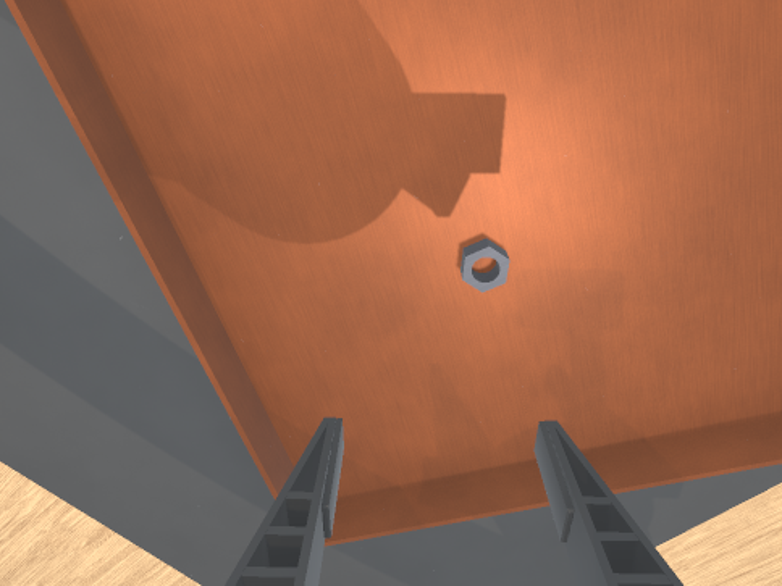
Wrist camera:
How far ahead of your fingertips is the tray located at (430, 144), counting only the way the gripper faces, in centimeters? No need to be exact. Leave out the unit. 11
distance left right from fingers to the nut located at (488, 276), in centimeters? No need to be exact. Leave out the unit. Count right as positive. +3
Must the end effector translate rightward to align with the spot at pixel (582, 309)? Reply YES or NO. YES
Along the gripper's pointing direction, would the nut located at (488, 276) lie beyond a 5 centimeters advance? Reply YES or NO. YES
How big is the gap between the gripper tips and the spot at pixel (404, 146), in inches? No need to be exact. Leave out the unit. 5
